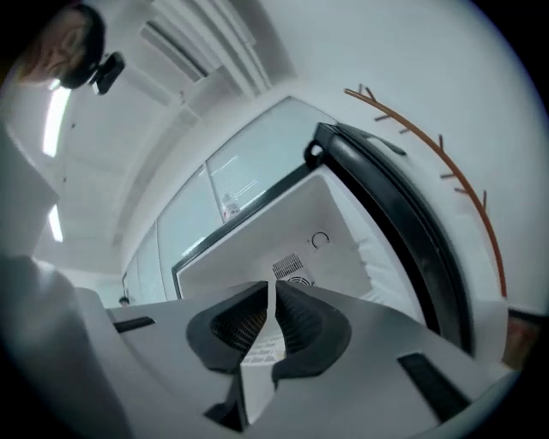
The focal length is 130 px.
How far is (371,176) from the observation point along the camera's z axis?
0.100 m

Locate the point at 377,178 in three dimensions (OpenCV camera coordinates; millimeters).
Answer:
(93, -35, 96)

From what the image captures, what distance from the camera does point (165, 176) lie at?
1553 millimetres

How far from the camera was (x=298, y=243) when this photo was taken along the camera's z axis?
0.352m

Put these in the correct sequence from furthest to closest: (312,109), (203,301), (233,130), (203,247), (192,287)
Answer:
1. (233,130)
2. (312,109)
3. (192,287)
4. (203,247)
5. (203,301)

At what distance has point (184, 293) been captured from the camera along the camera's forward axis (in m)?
0.225

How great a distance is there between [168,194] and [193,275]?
1.670m

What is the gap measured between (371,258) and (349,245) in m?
0.128

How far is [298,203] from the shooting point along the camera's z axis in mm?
199

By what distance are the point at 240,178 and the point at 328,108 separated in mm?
832

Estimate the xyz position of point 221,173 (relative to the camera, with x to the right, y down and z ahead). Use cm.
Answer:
(-43.9, -36.8, 101.6)

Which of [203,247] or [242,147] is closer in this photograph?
[203,247]

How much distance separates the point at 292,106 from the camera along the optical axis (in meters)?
0.885

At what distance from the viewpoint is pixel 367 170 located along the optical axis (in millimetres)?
102

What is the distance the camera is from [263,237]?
257 mm

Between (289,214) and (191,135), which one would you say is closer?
(289,214)

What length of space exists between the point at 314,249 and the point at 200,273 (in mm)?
289

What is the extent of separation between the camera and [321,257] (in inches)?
12.55

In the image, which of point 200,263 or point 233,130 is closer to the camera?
point 200,263

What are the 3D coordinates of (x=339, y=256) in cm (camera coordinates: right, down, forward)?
(16.4, 10.0, 29.9)

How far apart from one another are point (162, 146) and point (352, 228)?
2715 mm

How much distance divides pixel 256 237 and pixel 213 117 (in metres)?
1.936

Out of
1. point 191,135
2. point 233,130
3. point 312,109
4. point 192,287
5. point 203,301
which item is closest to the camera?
point 203,301
